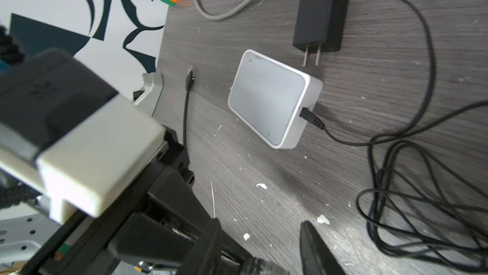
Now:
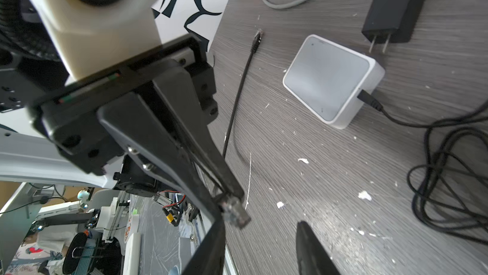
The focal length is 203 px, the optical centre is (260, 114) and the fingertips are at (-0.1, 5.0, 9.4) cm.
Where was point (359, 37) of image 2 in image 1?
[293, 47]
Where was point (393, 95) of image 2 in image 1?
[334, 108]
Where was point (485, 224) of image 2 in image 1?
[435, 248]
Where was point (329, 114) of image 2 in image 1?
[275, 137]
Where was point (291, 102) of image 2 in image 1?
[241, 123]
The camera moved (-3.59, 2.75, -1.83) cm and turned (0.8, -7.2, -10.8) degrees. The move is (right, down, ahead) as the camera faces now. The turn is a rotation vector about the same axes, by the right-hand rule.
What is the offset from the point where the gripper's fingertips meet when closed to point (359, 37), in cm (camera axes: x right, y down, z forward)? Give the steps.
In image 1: (293, 47)
Lens distortion: small
Without the rotation = (293, 47) rotated by (-0.8, 7.2, 10.8) degrees = (332, 58)
Disparity in x = 332 − 359 = -27 px
Pixels from centre = 332 − 260 = 72 px
Depth = (focal length × move right − pixels from centre × move ahead) ÷ disparity = (203 × (-3.59) − 72 × (-1.83)) ÷ (-27) = (-728.77 − (-131.76)) ÷ (-27) = -597.01 ÷ (-27) = 22.1 cm
Right of the camera ≈ 10.8 cm
Down from the camera ≈ -7.9 cm
From the fingertips = (right, down, depth) − fingertips = (10.8, -7.9, 22.1) − (-0.1, 5.0, 9.4) = (10.9, -12.9, 12.7) cm
Between the fingers? no
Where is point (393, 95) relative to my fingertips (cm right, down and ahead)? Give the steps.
In image 1: (334, 108)
Lens distortion: small
Without the rotation = (334, 108) rotated by (-0.8, 7.2, 10.8) degrees = (364, 128)
Disparity in y = 128 − 95 = 33 px
Pixels from centre = 128 − 114 = 14 px
Depth = (focal length × move down − pixels from centre × move ahead) ÷ disparity = (203 × 2.75 − 14 × (-1.83)) ÷ 33 = (558.25 − (-25.62)) ÷ 33 = 583.87 ÷ 33 = 17.7 cm
Right of the camera = (x − centre x) × depth ÷ focal length = (393 − 260) × 17.7 ÷ 203 = 11.6 cm
Down from the camera = (y − centre y) × depth ÷ focal length = (95 − 114) × 17.7 ÷ 203 = -1.7 cm
From the fingertips = (right, down, depth) − fingertips = (11.6, -1.7, 17.7) − (-0.1, 5.0, 9.4) = (11.7, -6.7, 8.3) cm
Between the fingers? no
